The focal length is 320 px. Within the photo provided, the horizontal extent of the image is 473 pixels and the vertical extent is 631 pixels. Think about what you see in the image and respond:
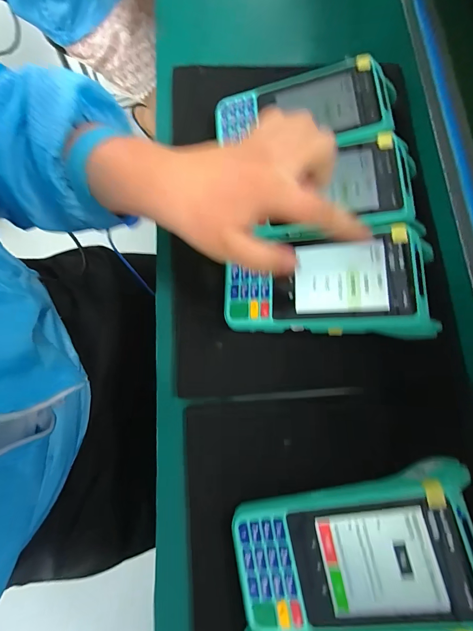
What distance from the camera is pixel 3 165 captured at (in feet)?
0.750

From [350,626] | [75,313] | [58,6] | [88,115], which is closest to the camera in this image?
[350,626]

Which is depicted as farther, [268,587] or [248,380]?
[248,380]

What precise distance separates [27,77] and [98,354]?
1.031 ft

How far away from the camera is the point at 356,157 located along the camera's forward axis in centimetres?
25.1

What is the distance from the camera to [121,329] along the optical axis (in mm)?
446

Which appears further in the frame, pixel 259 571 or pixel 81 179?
pixel 81 179

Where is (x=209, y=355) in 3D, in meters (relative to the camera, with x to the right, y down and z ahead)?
(-0.023, 0.034, 0.264)

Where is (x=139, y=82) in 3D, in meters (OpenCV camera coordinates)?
(-0.205, -0.495, 0.671)

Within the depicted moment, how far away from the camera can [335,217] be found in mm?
198

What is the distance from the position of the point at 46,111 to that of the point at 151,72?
56.5cm

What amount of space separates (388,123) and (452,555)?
0.994 ft

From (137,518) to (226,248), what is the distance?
366 mm

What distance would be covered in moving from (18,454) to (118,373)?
10.05 inches

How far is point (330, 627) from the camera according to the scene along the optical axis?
0.640 feet

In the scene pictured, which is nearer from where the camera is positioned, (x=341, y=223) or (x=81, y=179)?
(x=341, y=223)

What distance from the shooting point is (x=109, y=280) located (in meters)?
0.440

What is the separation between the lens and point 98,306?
43.9 centimetres

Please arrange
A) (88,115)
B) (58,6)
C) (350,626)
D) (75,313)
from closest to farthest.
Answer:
(350,626) < (88,115) < (75,313) < (58,6)

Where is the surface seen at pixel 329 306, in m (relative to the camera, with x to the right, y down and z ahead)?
(0.069, -0.007, 0.235)

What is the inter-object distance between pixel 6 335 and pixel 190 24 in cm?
98.4

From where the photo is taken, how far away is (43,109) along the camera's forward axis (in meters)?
0.224

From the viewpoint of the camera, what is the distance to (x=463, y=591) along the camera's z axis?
17.9 cm
